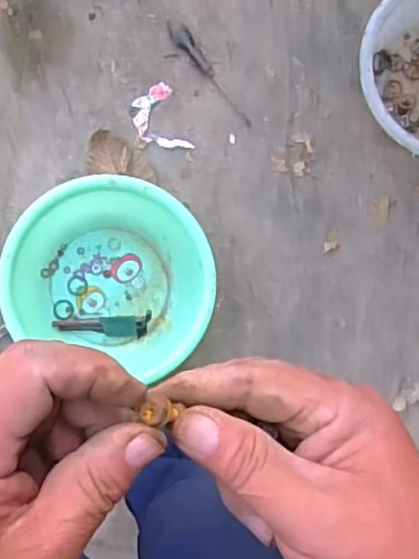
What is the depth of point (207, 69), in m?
1.151
